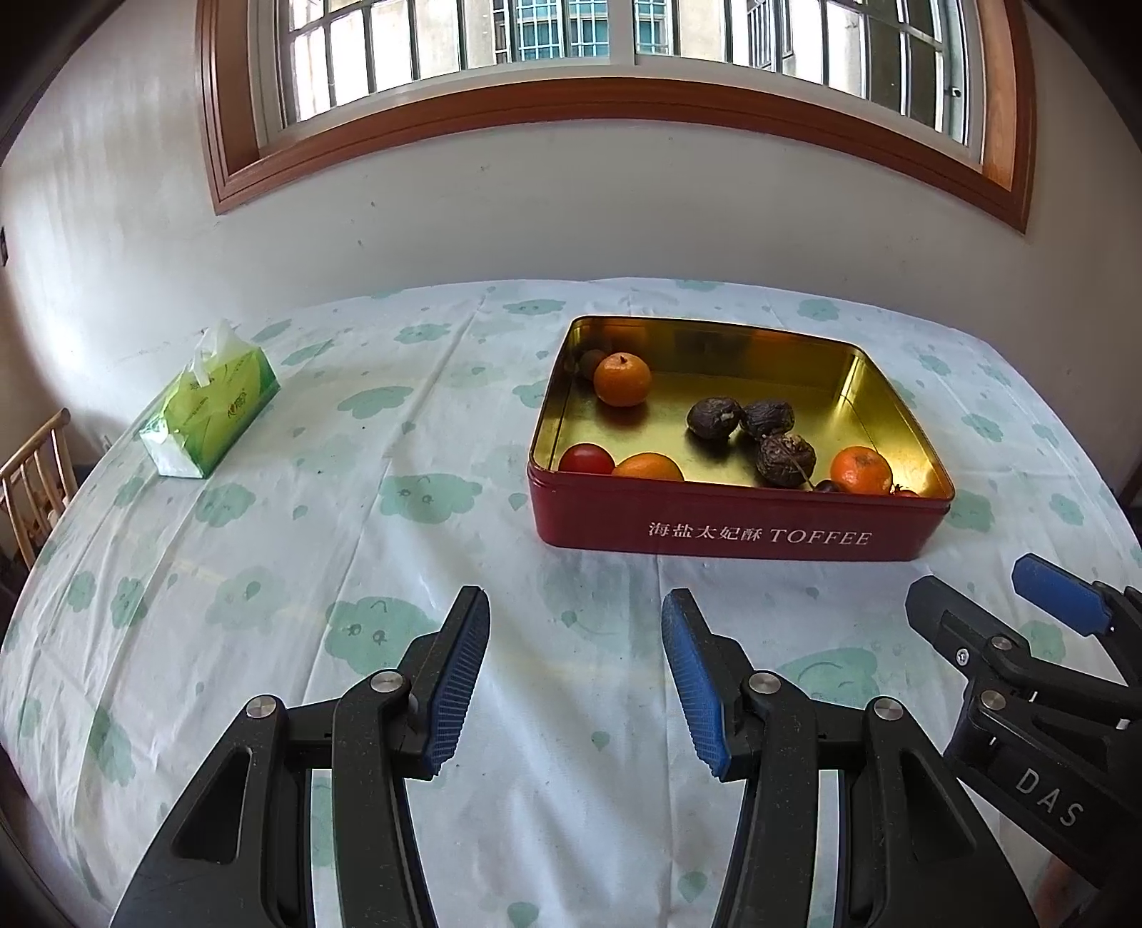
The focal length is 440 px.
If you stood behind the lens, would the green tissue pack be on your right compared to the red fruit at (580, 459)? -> no
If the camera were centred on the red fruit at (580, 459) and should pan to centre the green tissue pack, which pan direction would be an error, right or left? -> right
